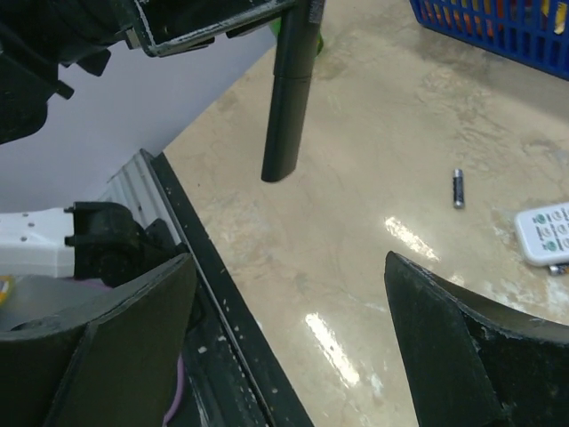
For a grab at the centre of this view, which way would the grab be too far relative to the remote, left or right? Left.
If this photo were printed on thin paper and viewed from the printed side, on which side would the remote be: left or right? Right.
